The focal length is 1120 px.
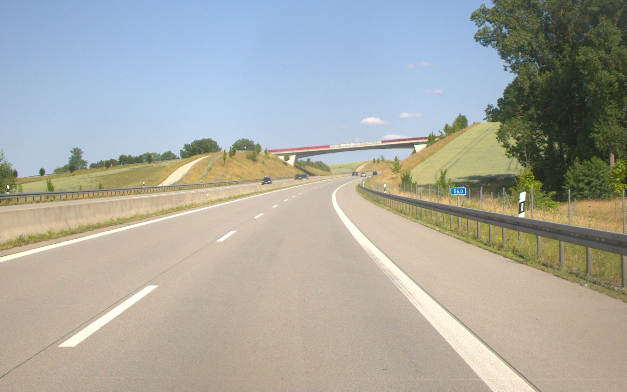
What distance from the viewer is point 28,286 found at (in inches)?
628

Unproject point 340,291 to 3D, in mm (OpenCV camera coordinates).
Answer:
(397, 1368, 15517)

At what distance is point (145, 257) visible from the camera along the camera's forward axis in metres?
21.9

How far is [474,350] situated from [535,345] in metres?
0.63

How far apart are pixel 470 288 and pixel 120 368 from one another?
7.82 metres

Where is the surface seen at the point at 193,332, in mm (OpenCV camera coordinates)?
(-1195, 1405, 11297)

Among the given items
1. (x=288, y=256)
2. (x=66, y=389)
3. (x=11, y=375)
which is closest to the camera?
(x=66, y=389)

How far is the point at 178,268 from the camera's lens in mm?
19080

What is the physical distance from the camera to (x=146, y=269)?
19038 mm

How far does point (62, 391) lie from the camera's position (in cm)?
818

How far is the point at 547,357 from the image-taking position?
9838 millimetres

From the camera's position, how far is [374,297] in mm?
14761

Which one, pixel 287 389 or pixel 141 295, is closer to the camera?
pixel 287 389

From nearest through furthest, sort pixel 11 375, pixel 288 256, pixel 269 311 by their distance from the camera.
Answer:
pixel 11 375, pixel 269 311, pixel 288 256

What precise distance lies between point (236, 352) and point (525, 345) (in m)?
2.72

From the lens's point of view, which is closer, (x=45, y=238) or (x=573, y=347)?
(x=573, y=347)

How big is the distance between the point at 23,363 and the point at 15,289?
6.32 m

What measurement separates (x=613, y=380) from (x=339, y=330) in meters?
3.44

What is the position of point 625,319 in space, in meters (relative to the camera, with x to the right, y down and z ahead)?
(3.51, 1.42, 12.50)

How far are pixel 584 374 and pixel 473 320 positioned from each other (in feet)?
11.3

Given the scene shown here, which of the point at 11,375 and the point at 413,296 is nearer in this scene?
the point at 11,375

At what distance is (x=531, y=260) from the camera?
69.4ft

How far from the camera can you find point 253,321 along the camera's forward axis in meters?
12.1
